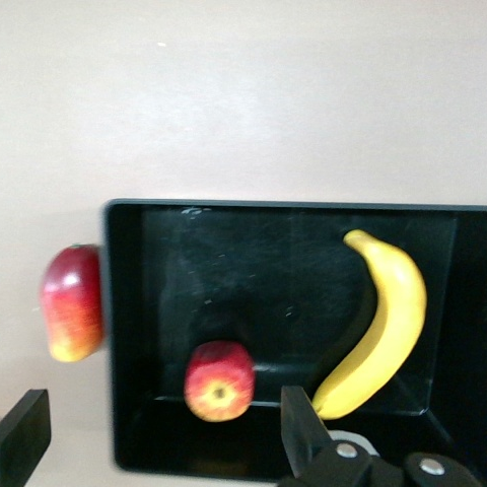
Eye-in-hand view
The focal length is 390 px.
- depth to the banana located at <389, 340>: 0.345 m.
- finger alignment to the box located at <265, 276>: Right: 0.083 m, then up: 0.013 m.
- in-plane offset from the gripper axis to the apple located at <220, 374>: Right: 0.035 m, then down: 0.070 m.
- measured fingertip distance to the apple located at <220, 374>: 0.202 m.
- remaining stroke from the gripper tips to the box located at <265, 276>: 0.234 m.
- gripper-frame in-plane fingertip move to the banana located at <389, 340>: Right: 0.183 m, then down: 0.035 m.
